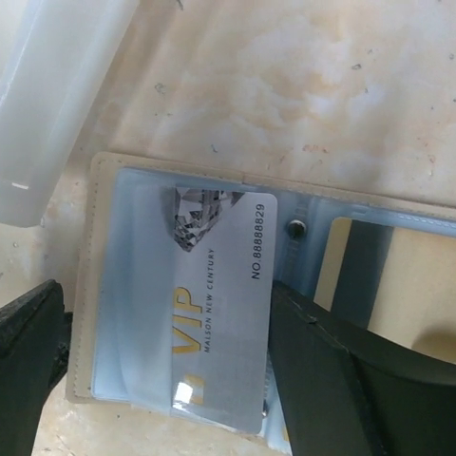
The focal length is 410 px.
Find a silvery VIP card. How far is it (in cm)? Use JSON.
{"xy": [224, 235], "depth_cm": 14.3}
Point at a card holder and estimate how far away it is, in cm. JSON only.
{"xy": [121, 332], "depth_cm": 16.4}
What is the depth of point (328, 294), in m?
0.139
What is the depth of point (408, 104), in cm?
12.8
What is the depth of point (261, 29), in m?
0.138
